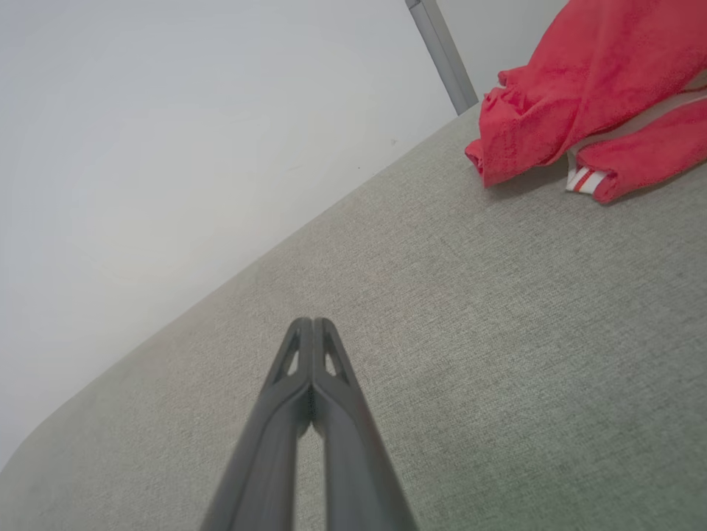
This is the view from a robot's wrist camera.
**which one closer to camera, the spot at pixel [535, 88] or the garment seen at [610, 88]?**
The garment seen at [610, 88].

